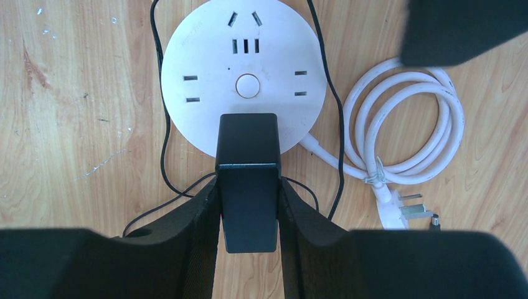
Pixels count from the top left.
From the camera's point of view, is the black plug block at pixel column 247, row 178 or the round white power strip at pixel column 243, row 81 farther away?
round white power strip
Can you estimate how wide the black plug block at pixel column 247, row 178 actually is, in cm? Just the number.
2.9
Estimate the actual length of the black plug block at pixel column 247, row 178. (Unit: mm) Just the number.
77
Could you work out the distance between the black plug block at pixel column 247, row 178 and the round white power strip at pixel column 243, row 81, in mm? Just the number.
65
